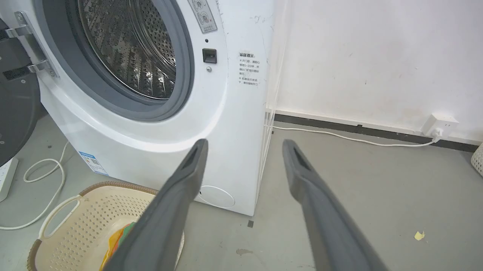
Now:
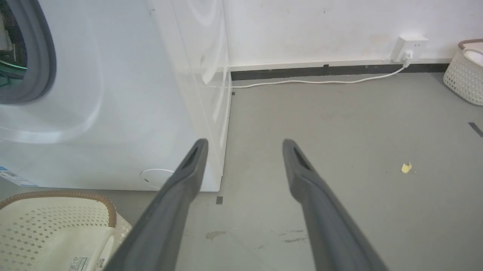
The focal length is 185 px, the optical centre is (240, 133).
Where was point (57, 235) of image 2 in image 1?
[118, 219]
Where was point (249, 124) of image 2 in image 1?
[283, 163]
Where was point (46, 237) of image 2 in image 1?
[110, 219]
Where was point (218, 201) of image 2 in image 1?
[249, 225]
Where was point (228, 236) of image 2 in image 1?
[254, 256]
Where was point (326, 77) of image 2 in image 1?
[358, 135]
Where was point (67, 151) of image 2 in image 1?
[156, 158]
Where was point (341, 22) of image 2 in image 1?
[379, 94]
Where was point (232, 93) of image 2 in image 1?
[272, 132]
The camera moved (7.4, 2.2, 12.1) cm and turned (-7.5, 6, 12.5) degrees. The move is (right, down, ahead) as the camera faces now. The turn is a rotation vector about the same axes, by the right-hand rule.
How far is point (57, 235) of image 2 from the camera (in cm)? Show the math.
In image 1: (118, 219)
Lens distortion: too large to triangulate
Estimated depth ≈ 43.0 cm
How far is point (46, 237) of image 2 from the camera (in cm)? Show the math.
In image 1: (110, 219)
Lens distortion: too large to triangulate
Estimated depth ≈ 41.6 cm
